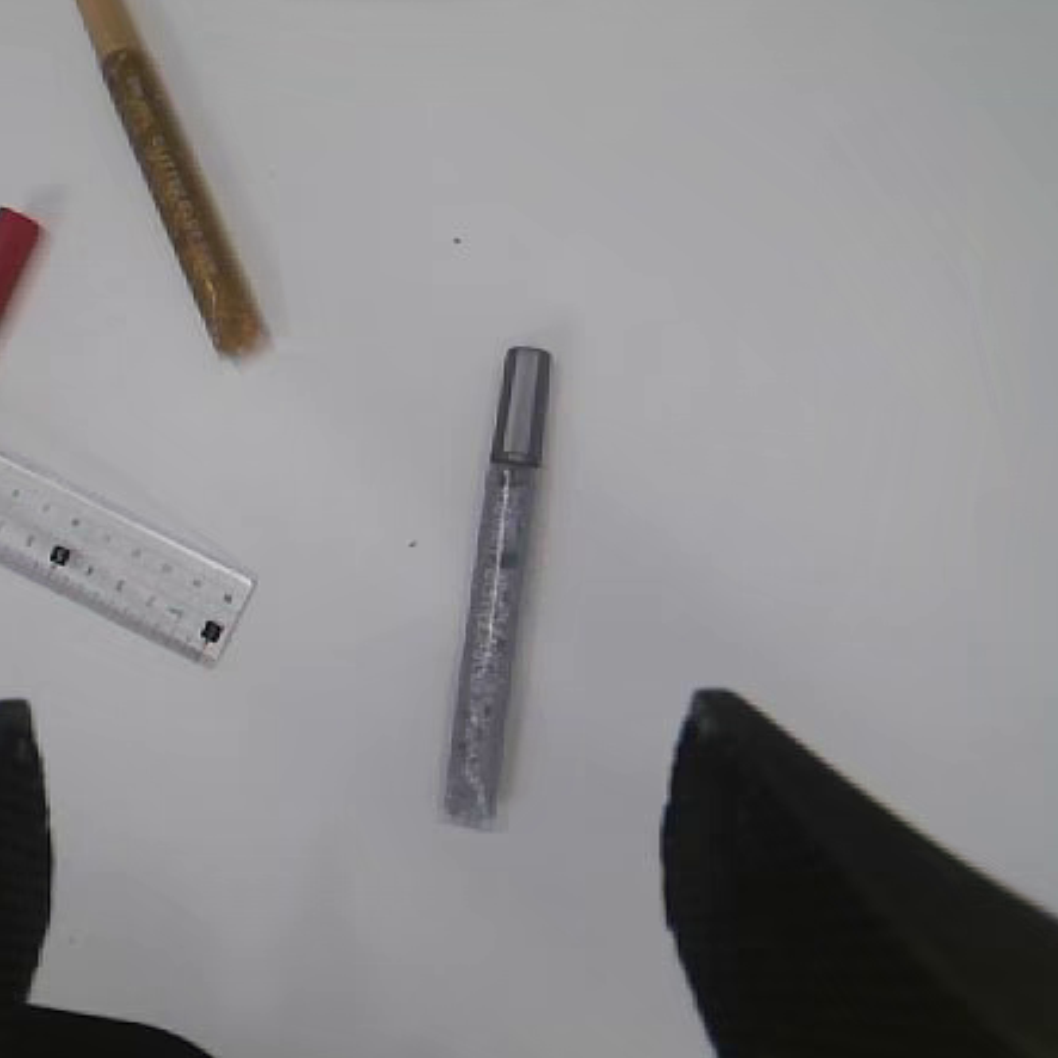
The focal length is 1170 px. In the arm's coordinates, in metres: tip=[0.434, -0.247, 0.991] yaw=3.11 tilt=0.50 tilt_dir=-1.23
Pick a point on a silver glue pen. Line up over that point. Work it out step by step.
Silver glue pen: pixel (495, 588)
Where the gripper would land: (478, 601)
Offset right in the image ≈ 0.005 m
Offset up in the image ≈ 0.003 m
Image right, in the arm's axes = (cos(yaw), sin(yaw)) = (cos(3.11), sin(3.11)) = (-1.000, 0.032)
Image up, in the arm's axes = (-sin(yaw), cos(yaw)) = (-0.032, -1.000)
Move = offset right × image right + offset up × image up = 0.005 × (-1.000, 0.032) + 0.003 × (-0.032, -1.000) = (-0.005, -0.003) m
Target = tip + move = (0.434, -0.247) + (-0.005, -0.003) = (0.429, -0.250) m
Length of the move = √((-0.005)² + (-0.003)²) = 0.006 m
Lined up before the move (within 0.02 m)? 0.006 < 0.02, so yes
